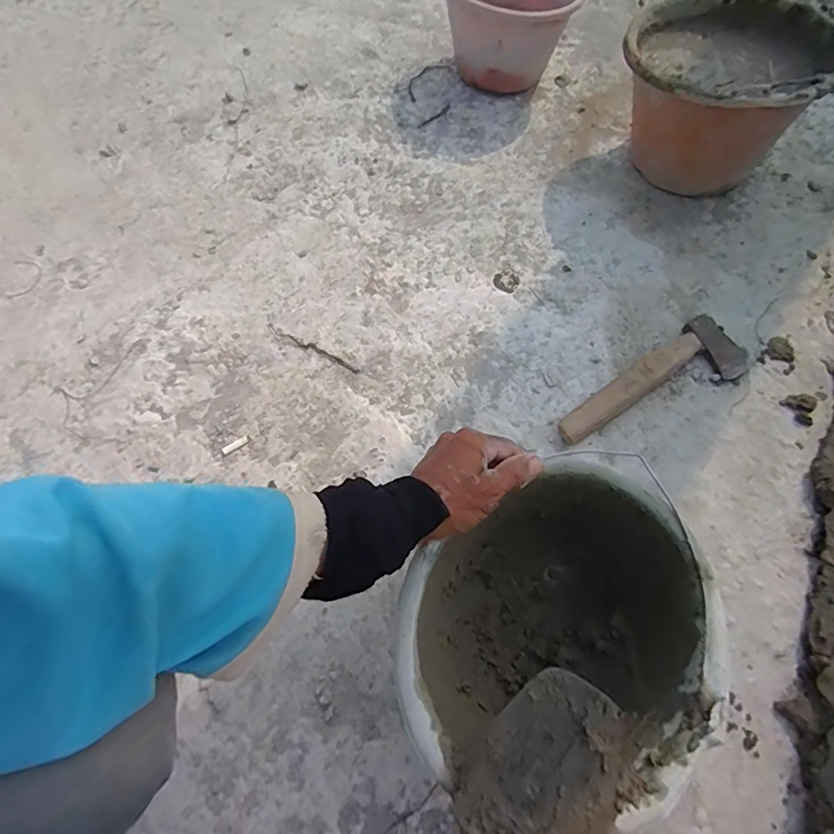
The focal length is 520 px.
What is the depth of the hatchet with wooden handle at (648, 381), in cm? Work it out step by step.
Edge pixels: (568, 445), (722, 329)
True size ≈ 24.4 cm
Size in the image = √((722 − 568)² + (445 − 329)²) = 193 px
Depth = focal length × true size ÷ size in the image = 520 × 24.4 ÷ 193 = 65.7 cm
